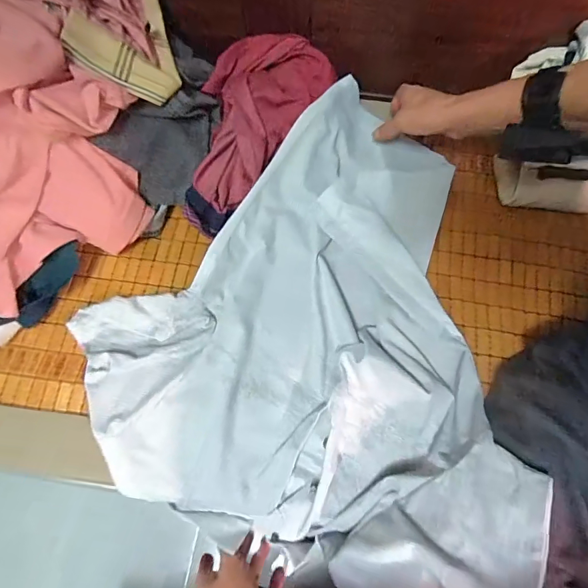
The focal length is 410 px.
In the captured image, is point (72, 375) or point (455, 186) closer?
point (72, 375)

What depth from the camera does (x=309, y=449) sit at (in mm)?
478

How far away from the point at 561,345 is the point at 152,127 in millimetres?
538

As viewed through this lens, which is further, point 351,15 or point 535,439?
point 351,15

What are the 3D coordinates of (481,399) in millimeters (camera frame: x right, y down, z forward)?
(207, 114, 444)

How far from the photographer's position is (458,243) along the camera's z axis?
548 mm

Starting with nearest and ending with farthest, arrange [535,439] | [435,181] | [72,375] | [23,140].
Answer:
1. [535,439]
2. [23,140]
3. [72,375]
4. [435,181]

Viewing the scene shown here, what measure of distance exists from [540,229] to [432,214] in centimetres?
15.0

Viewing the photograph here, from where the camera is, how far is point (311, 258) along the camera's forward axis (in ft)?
1.77

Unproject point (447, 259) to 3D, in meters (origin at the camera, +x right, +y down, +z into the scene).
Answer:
(0.208, -0.047, 0.542)

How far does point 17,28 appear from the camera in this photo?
0.43m

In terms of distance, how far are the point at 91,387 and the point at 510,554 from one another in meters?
0.46

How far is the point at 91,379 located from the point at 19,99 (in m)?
0.31

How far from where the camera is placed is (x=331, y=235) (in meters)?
0.54

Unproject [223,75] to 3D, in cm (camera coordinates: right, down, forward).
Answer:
(-9.8, -31.0, 58.0)

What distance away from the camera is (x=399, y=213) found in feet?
1.81

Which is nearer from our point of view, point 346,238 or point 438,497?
point 438,497

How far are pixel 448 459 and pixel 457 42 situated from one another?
21.52 inches

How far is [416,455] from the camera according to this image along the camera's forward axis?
1.512 feet

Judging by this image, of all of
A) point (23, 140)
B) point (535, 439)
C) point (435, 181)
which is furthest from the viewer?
point (435, 181)

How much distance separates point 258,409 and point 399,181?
1.187 feet

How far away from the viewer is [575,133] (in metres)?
0.40

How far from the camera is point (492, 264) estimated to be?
1.768 ft
